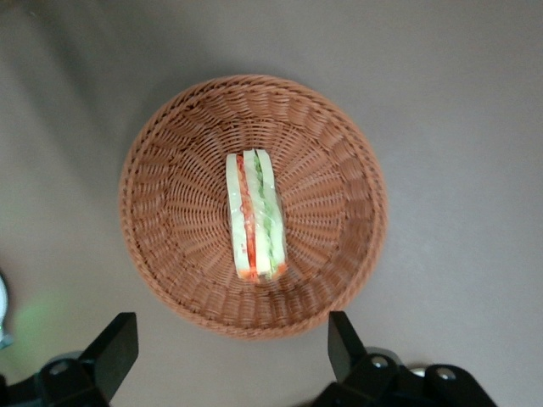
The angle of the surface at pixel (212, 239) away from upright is 85°.
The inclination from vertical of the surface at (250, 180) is 42°.
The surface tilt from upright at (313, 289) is 36°.
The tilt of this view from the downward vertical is 13°.
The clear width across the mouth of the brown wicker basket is 27.2 cm.
